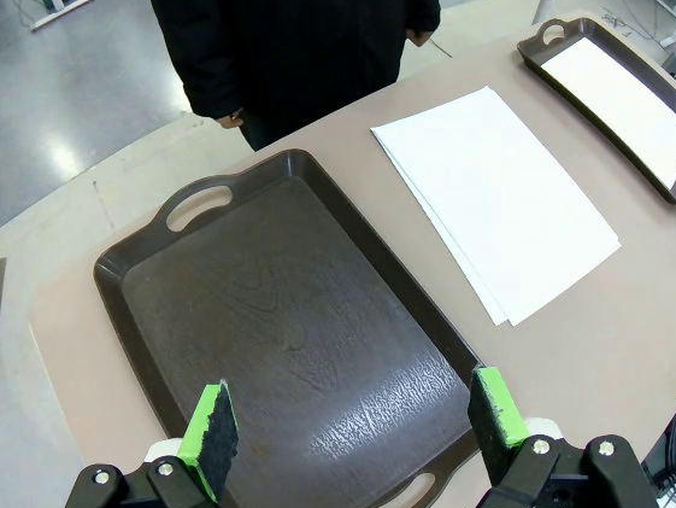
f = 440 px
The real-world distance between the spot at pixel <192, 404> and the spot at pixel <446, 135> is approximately 45.5 cm.
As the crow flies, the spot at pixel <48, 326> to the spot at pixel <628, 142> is 86.1 cm.
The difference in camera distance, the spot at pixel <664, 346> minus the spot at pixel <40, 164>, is -113.8 cm.
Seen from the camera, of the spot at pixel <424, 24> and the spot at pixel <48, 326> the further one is the spot at pixel <424, 24>.
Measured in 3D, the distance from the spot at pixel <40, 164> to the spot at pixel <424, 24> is 170.9 cm.
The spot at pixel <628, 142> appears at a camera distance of 57.3 cm.
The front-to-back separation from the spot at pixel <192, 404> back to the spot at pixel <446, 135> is 15.7 cm.
